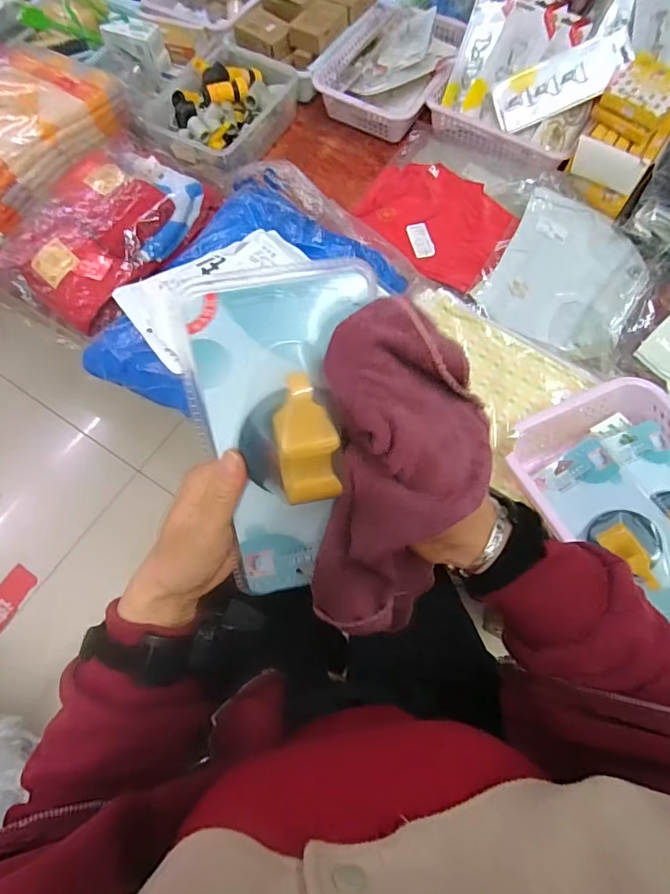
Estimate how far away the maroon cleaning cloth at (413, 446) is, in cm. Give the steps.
Endpoints: (402, 297), (385, 632)
Real span ≈ 21.4 cm
Span in the image = √((402 - 385)² + (632 - 297)²) = 335 px
Focal length ≈ 480 px
Distance from the camera = focal length · real span / span in the image = 480 · 21.4 / 335 = 30.7 cm
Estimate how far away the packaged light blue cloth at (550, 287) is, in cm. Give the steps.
Endpoints: (508, 244), (631, 315)
Real span ≈ 24.1 cm
Span in the image = √((631 - 508)² + (315 - 244)²) = 142 px
Distance from the camera = focal length · real span / span in the image = 480 · 24.1 / 142 = 81.5 cm
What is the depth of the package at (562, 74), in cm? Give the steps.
Endpoints: (495, 113), (632, 51)
Real span ≈ 26.8 cm
Span in the image = √((632 - 495)² + (113 - 51)²) = 150 px
Distance from the camera = focal length · real span / span in the image = 480 · 26.8 / 150 = 85.8 cm
